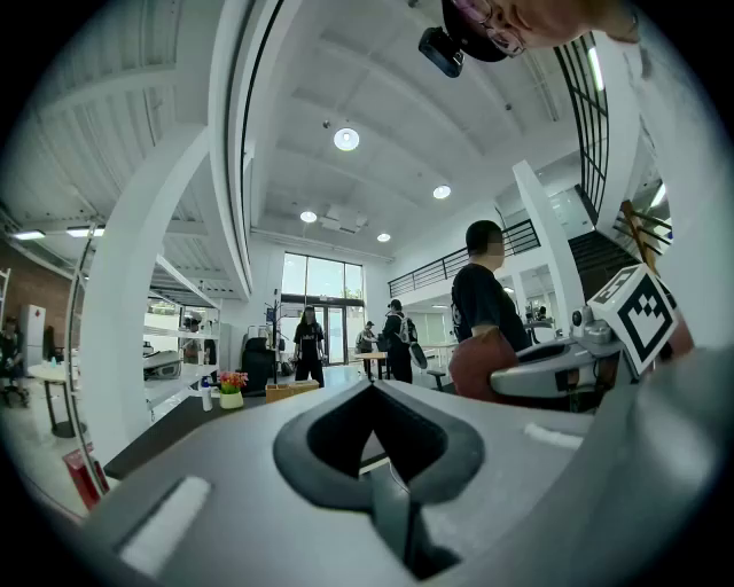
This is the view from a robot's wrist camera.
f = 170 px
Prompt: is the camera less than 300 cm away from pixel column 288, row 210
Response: no

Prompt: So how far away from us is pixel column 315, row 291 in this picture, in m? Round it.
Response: 6.42 m

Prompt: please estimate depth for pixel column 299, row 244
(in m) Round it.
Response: 6.31 m

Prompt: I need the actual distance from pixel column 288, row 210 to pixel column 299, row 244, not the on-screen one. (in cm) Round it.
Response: 138 cm

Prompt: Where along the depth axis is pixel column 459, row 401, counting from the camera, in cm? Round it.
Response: 7 cm

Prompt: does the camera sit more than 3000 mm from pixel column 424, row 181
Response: yes

